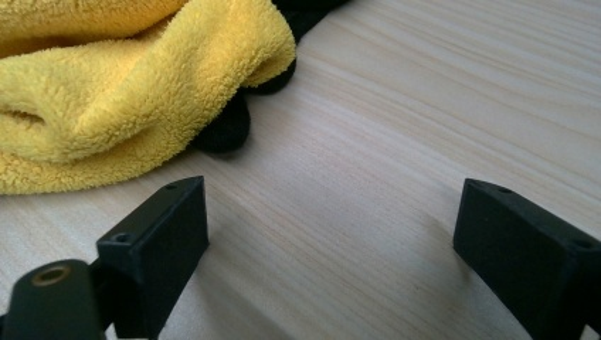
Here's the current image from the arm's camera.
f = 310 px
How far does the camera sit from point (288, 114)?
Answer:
13 centimetres or so.
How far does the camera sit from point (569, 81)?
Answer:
14 centimetres or so.
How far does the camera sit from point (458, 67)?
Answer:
14 centimetres or so.
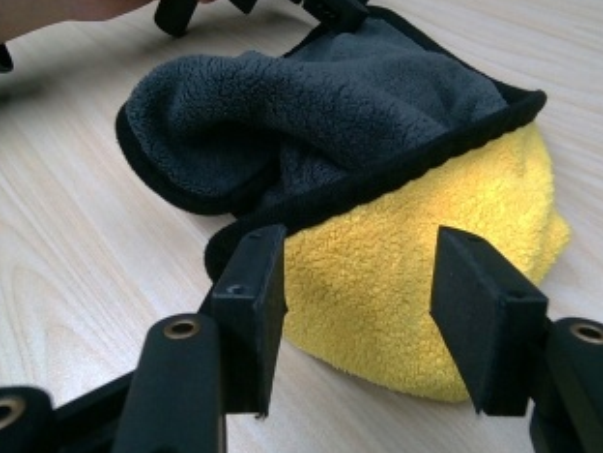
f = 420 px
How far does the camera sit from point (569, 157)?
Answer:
21 centimetres or so.
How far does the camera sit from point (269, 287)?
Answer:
8 centimetres or so.
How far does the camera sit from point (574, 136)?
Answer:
21 centimetres or so.
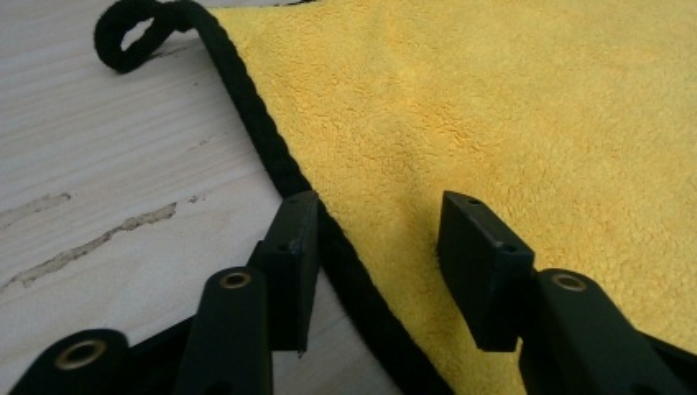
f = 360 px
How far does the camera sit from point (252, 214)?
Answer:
12 centimetres or so.
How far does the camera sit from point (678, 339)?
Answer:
9 centimetres or so.
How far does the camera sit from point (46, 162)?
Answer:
13 centimetres or so.
